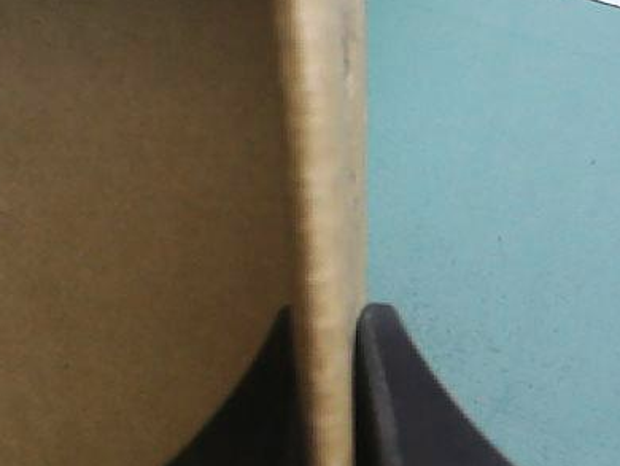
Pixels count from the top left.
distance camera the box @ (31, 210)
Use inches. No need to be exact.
7in.
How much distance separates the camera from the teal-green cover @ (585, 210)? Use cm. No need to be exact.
The depth is 50cm.
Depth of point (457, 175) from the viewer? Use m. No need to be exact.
Somewhere near 0.51m.
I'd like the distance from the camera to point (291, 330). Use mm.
I'd estimate 108mm.
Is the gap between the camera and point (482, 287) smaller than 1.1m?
Yes.
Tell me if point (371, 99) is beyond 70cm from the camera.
No.
